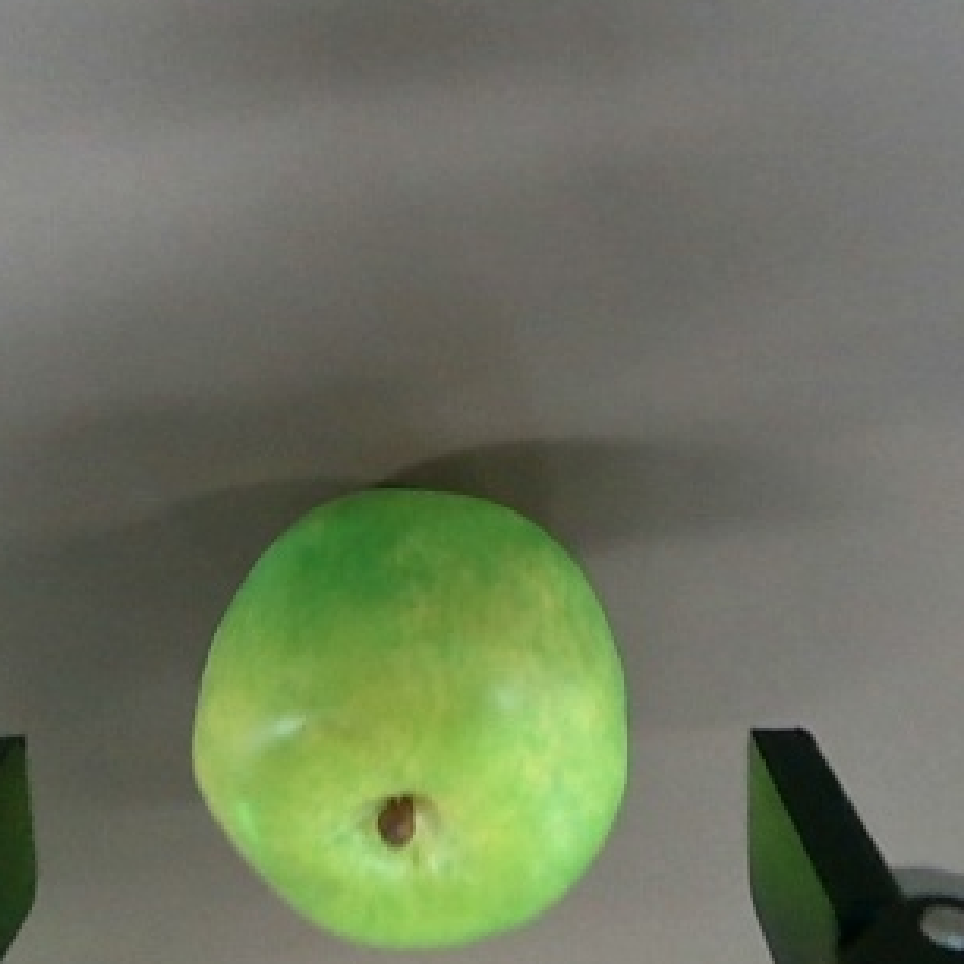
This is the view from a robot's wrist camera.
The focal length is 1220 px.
The camera is separated from the apple by 20.8 cm.
A grasp on the apple requires a jaw opening of about 8.0 cm.
